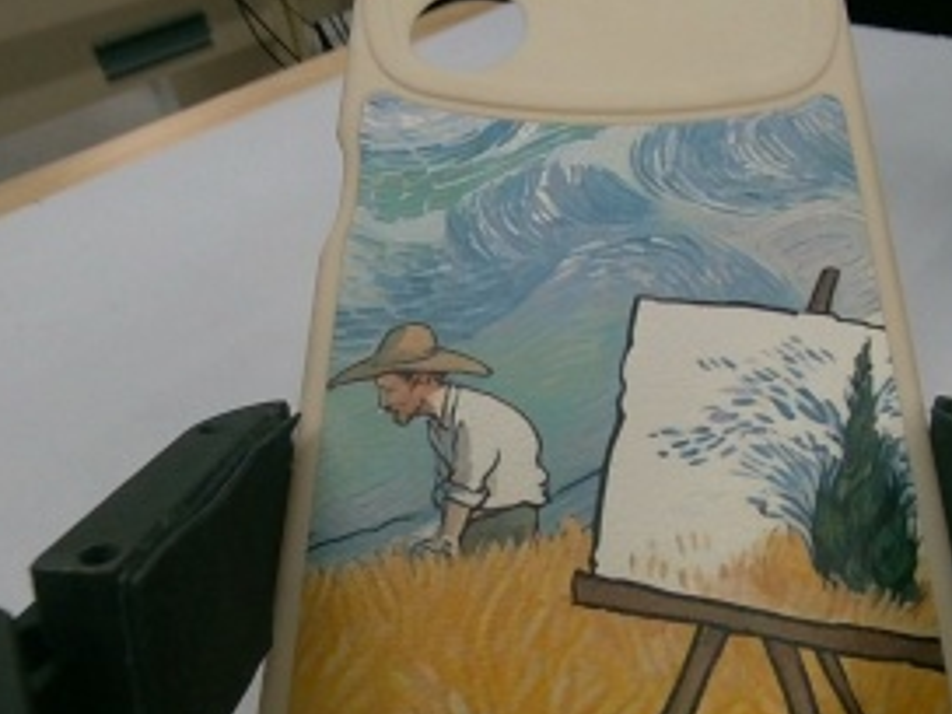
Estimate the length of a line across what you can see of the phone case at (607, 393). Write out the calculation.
True size ≈ 7.4 cm
Edges: (306, 393), (918, 393)
Size in pixels = 918 - 306 = 612 px
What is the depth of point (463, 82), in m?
0.11
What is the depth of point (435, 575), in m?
0.08
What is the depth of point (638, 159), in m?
0.10
